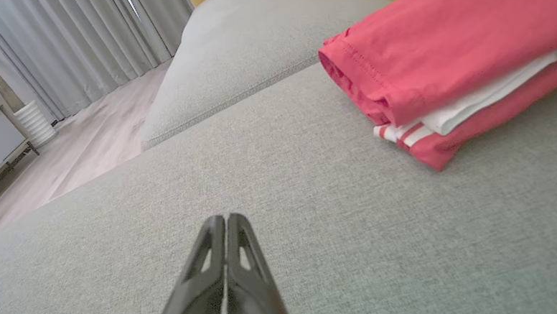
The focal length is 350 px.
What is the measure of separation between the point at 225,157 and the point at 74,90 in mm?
3991

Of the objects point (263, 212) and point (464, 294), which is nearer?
point (464, 294)

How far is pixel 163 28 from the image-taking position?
351.4cm

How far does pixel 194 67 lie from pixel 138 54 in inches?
124.30

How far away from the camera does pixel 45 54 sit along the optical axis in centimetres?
341.8

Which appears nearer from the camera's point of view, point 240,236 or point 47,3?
point 240,236

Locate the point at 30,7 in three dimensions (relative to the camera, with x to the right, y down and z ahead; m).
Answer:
(-2.383, -1.463, 3.220)

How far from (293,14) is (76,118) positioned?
325.1cm

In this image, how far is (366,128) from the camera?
0.273m

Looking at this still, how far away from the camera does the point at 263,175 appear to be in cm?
27.2

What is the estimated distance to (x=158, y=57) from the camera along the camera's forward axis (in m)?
3.616

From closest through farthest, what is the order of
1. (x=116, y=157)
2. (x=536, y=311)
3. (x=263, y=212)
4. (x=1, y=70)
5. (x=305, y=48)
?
(x=536, y=311) → (x=263, y=212) → (x=305, y=48) → (x=116, y=157) → (x=1, y=70)

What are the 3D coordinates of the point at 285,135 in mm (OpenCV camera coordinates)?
(5, -18, 311)

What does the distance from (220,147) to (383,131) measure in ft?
0.525

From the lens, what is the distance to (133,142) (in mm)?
1863

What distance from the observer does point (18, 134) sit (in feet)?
8.624

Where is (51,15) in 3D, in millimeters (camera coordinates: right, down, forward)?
(-2205, -1396, 3285)

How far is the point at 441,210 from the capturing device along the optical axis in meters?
0.193

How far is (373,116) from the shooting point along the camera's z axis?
25.6 centimetres

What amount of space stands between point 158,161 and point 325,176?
0.219 m

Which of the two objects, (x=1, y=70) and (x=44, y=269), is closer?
(x=44, y=269)

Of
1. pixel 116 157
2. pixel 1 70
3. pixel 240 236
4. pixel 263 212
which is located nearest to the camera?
pixel 240 236

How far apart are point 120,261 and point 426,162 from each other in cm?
22.0
